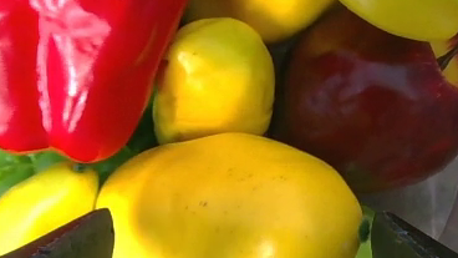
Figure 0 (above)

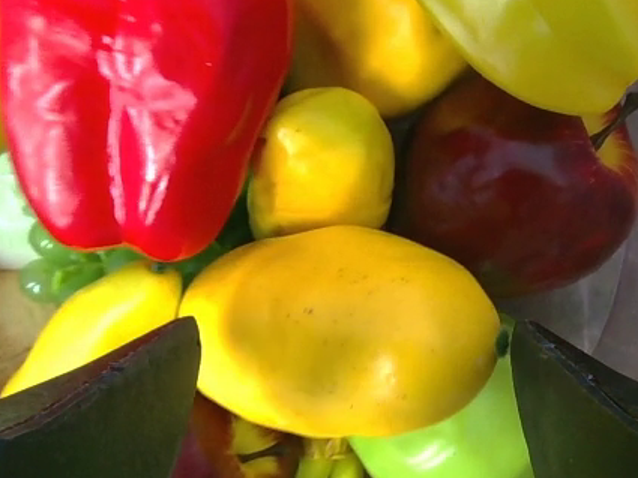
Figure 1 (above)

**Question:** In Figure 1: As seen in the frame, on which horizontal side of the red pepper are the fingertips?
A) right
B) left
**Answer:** A) right

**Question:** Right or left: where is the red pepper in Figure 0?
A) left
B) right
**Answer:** A) left

